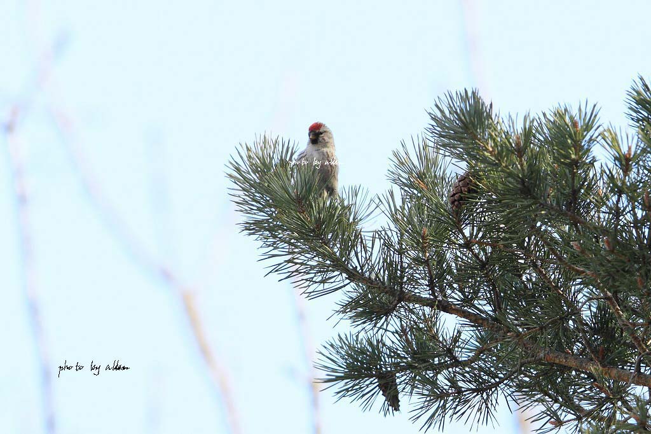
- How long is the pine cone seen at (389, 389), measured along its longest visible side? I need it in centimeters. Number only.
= 4.0
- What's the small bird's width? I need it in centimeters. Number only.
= 5.2
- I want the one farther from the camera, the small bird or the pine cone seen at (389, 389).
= small bird
